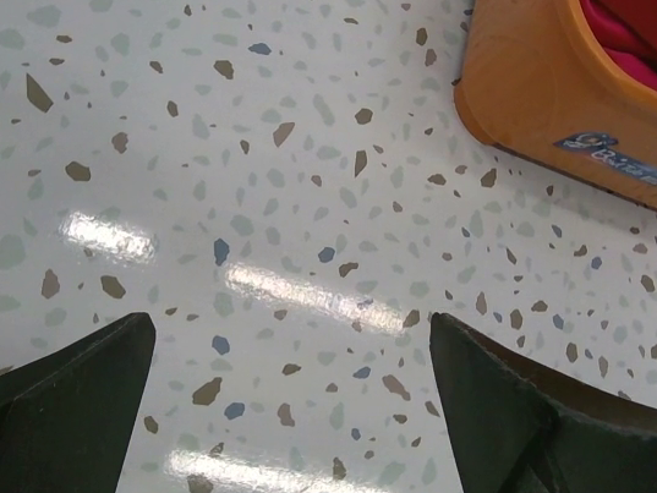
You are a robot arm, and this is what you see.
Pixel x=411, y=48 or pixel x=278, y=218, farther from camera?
pixel x=411, y=48
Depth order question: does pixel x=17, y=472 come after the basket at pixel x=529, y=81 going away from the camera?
no
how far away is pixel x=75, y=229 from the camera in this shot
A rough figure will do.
35 cm
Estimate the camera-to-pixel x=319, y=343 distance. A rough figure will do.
39 cm
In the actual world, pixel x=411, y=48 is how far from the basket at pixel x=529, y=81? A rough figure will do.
14 cm
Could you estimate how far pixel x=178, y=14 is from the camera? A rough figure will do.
40 cm
